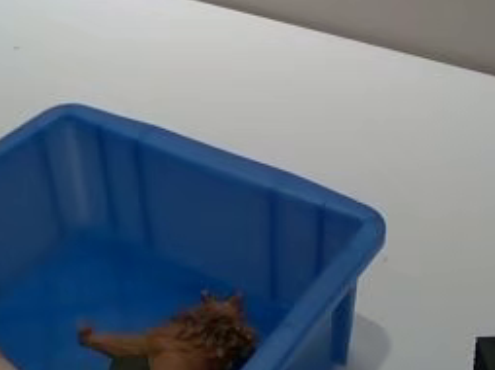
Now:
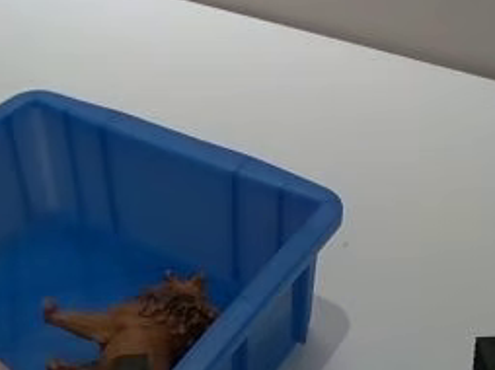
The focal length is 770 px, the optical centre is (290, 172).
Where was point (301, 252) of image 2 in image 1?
[344, 274]
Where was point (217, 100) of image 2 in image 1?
[249, 109]
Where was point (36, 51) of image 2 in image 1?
[65, 60]
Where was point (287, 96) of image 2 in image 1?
[320, 104]
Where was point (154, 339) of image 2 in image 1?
[192, 363]
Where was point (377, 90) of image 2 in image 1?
[411, 97]
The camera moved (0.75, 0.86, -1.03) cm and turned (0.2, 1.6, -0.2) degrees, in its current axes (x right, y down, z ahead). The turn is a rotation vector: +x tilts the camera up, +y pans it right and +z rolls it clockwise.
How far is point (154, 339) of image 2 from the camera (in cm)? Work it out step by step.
Match in image 1: (192, 363)
Lens distortion: small
With the camera's turn undone = (192, 363) rotated by (-0.2, -1.6, 0.2) degrees = (169, 366)
Disparity in y = 366 - 339 = 27 px
Pixels from centre = 366 - 172 = 194 px
Depth = (focal length * move down - pixels from centre * move ahead) / disparity = (770 * 0.86 - 194 * (-1.03)) / 27 = (662.2 - (-199.82)) / 27 = 862.02 / 27 = 31.9 cm
